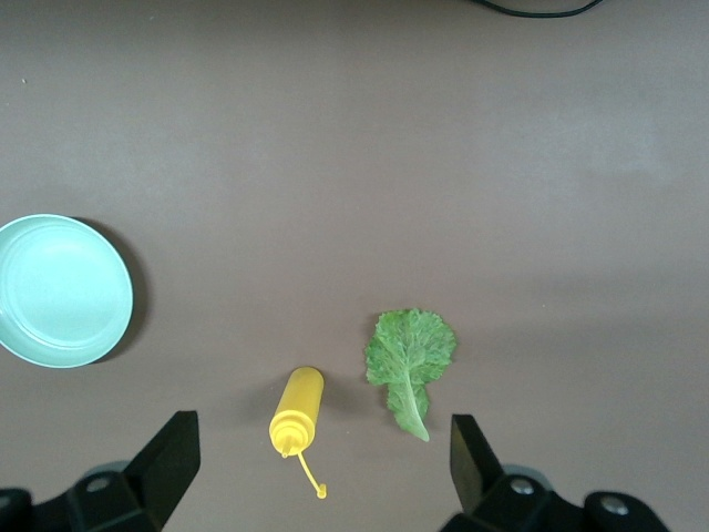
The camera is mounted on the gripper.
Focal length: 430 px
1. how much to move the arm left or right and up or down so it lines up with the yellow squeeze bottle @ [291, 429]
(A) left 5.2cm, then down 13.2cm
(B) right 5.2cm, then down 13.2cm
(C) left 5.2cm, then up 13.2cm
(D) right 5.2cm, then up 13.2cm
A
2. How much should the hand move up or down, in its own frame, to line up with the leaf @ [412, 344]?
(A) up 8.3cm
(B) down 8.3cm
B
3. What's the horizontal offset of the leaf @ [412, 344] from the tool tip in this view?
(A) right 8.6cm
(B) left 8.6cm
A
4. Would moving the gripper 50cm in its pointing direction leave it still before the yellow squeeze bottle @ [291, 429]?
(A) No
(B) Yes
A
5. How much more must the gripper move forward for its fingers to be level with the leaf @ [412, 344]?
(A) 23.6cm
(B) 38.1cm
B
